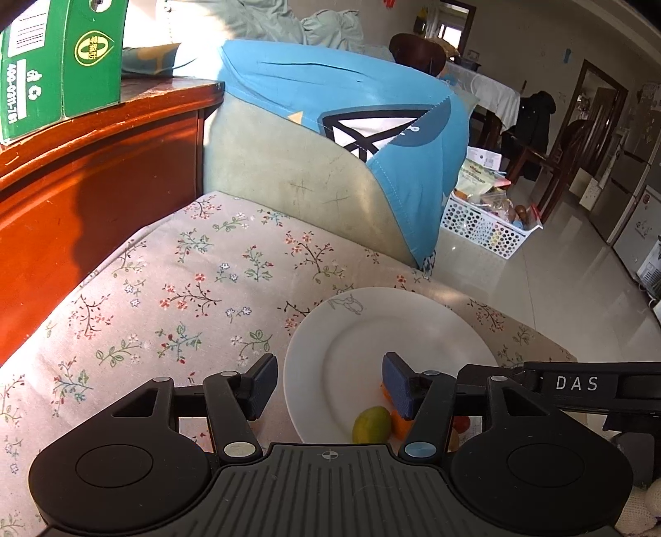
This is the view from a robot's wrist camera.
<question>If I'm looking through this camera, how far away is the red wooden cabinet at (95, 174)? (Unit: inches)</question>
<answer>Depth: 8.7 inches.</answer>
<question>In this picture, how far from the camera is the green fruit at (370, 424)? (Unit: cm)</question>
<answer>Somewhere near 19.7 centimeters.</answer>
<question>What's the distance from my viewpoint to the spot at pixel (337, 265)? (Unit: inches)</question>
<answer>It's 13.6 inches away.</answer>
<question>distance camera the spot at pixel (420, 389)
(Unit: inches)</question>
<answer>Estimated at 4.0 inches.</answer>
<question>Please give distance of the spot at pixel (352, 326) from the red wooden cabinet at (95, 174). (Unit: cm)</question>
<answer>The distance is about 29.6 centimeters.</answer>
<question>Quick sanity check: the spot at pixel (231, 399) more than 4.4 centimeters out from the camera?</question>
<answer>Yes.</answer>
